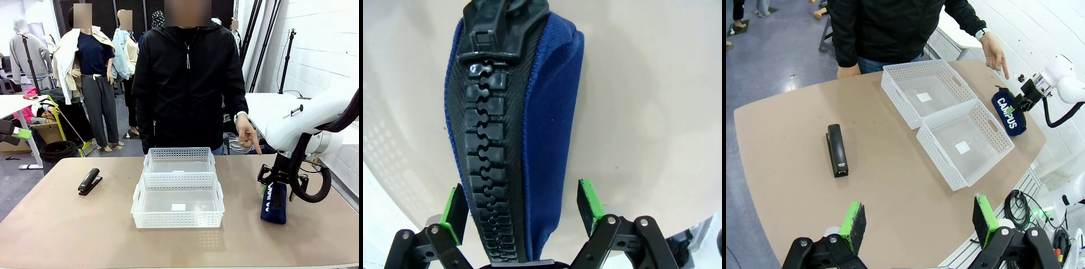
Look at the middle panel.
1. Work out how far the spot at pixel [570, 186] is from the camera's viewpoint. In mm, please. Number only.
205
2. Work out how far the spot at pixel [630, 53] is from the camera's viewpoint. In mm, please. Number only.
141
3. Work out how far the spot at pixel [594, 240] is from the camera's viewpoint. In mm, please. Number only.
82
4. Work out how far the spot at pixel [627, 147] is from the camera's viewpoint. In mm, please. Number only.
175
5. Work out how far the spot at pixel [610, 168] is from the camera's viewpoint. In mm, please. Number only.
188
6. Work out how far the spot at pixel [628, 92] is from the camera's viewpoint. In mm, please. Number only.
155
